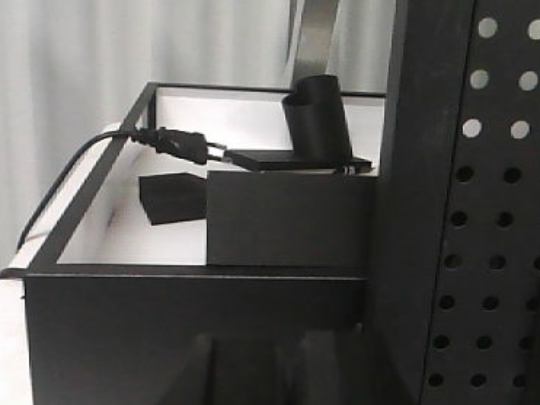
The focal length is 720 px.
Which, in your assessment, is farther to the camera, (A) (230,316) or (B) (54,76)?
(B) (54,76)

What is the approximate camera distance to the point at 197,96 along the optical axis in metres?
0.66

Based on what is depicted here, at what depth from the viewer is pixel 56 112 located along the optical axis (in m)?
0.96

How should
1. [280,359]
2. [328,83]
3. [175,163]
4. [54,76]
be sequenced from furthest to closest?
[54,76] → [328,83] → [175,163] → [280,359]

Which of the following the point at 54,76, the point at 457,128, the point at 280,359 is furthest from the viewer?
the point at 54,76

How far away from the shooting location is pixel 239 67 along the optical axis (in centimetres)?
96.6

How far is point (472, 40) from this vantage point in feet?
0.72

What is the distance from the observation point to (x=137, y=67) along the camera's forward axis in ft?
3.13

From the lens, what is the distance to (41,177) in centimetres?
96.3

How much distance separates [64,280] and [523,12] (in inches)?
7.35

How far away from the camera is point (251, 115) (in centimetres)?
65.3

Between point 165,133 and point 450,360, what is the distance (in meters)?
0.27

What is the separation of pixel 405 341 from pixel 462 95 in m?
0.09

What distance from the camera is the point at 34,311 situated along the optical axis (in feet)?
0.92

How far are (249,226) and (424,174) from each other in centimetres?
8.3

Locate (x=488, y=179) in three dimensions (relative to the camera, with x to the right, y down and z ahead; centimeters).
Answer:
(7.2, -0.7, 23.5)

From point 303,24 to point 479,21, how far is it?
46.1 centimetres

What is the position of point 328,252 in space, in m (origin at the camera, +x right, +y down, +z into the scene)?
(0.023, 0.020, 0.288)

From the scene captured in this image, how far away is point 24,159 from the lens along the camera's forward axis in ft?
3.16

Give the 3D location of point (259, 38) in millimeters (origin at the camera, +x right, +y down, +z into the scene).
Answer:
(-13, -216, 949)

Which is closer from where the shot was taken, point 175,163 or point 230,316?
point 230,316

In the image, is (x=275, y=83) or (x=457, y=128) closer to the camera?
(x=457, y=128)

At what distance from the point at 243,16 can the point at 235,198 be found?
2.258ft
